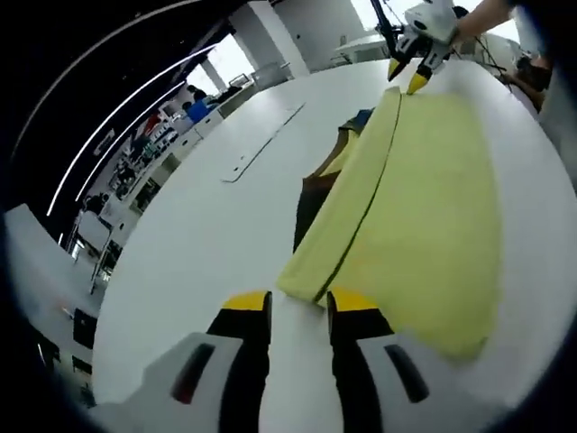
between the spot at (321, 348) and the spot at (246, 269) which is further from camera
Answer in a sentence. The spot at (246, 269) is farther.
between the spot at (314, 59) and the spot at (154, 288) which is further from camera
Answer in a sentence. The spot at (314, 59) is farther.
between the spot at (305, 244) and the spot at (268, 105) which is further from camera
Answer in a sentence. The spot at (268, 105) is farther.
